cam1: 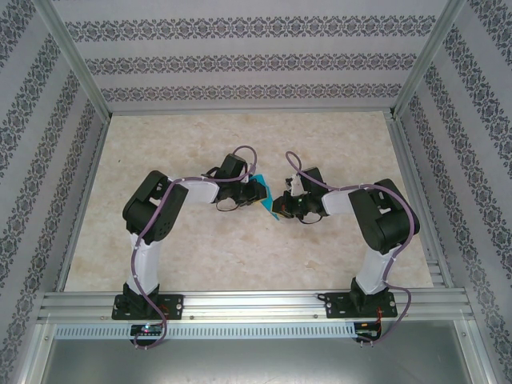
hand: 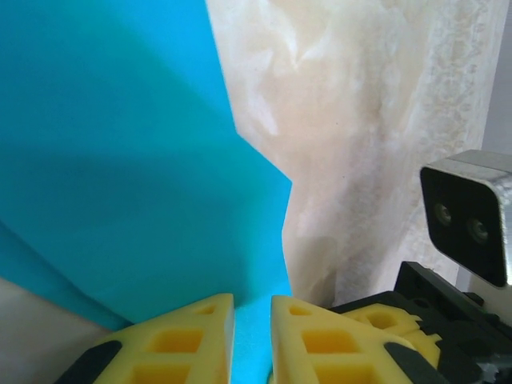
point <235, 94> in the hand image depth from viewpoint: 9 centimetres
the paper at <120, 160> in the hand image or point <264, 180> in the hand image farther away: point <264, 180> in the hand image
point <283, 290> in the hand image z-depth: 12 centimetres
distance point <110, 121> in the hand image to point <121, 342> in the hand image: 5 centimetres
